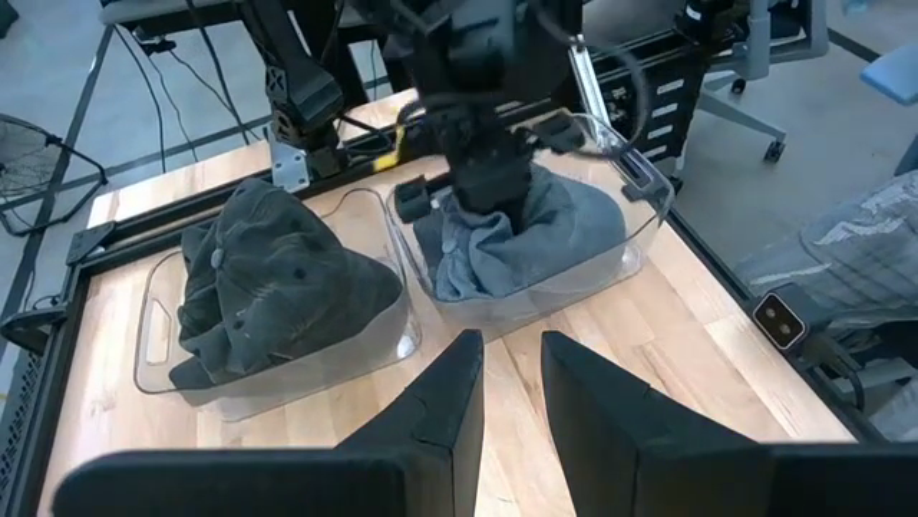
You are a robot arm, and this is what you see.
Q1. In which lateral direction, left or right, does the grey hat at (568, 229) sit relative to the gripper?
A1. Right.

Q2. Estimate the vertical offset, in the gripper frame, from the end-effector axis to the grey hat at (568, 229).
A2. Down: 5.7 centimetres.

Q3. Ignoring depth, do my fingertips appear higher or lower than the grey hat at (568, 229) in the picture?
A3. Lower.

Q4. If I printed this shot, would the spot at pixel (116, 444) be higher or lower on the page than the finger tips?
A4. Lower.

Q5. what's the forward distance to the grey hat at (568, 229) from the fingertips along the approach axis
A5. 30.2 centimetres.

